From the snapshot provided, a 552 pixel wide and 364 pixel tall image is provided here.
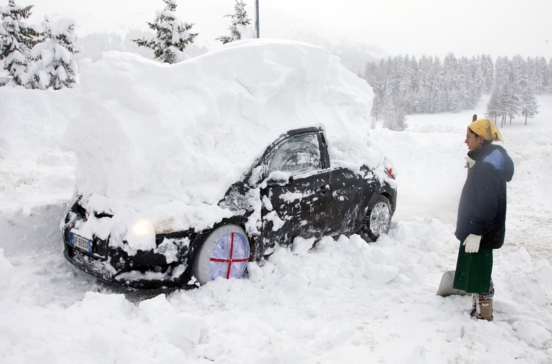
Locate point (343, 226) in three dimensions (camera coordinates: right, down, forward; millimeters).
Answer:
(879, 577, 4805)

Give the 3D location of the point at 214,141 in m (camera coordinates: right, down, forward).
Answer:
(-0.64, -0.42, 3.84)

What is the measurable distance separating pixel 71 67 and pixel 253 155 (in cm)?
2825

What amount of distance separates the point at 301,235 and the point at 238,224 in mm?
932

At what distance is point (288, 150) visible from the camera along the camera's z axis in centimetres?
429

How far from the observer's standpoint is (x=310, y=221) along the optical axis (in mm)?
4363

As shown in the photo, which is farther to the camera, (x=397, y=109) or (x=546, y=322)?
(x=397, y=109)

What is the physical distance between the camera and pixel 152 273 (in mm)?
3377

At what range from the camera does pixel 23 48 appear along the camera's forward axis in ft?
89.1

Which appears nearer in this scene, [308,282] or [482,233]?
[482,233]

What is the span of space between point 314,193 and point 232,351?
2.18 m

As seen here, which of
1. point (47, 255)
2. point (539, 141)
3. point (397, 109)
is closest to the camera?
point (47, 255)

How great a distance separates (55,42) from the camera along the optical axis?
25.8 meters

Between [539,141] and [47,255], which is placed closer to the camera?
[47,255]

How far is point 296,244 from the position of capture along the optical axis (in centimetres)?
424

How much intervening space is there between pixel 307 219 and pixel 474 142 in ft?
6.36

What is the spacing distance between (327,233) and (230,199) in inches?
59.0

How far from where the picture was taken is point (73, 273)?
399 cm

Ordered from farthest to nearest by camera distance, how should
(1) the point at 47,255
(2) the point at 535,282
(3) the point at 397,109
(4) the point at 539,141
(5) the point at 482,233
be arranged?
1. (3) the point at 397,109
2. (4) the point at 539,141
3. (1) the point at 47,255
4. (2) the point at 535,282
5. (5) the point at 482,233

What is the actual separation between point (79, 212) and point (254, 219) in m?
1.82

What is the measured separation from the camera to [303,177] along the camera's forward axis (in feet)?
14.1

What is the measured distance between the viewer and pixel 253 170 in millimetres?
3934

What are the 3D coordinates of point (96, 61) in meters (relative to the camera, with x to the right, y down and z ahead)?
(-1.85, -1.24, 3.79)
